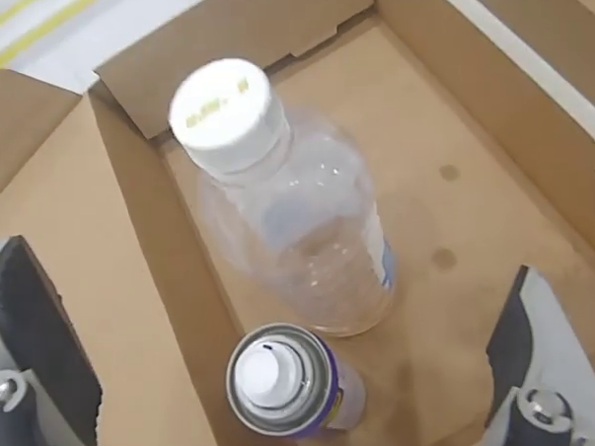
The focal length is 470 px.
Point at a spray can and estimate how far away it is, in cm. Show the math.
Location: (287, 387)
Edge pixels: (296, 326), (296, 438)
Size in pixels = 438 − 326 = 112 px
Actual size ≈ 4.2 cm
Distance = focal length × actual size ÷ size in pixels = 470 × 4.2 ÷ 112 = 17.6 cm
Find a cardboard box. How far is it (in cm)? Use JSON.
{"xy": [522, 179], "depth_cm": 27.7}
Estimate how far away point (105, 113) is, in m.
0.34
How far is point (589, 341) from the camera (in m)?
0.24
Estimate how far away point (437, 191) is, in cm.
29.1
